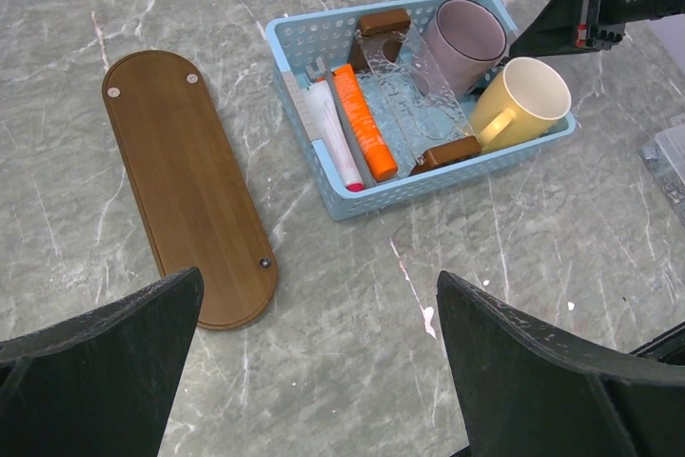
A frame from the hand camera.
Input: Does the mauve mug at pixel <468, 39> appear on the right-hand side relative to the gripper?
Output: yep
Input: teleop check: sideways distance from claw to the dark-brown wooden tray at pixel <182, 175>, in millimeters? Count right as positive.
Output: -144
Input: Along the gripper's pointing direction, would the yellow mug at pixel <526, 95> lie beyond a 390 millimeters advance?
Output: nope
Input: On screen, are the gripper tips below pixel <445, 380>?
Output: nope
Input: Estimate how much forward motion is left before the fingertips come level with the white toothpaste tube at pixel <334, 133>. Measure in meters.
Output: 0.287
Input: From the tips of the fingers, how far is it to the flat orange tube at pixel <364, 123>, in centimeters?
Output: 34.1
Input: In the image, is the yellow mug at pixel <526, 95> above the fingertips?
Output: yep
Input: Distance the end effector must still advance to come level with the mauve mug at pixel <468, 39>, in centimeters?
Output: 39.8
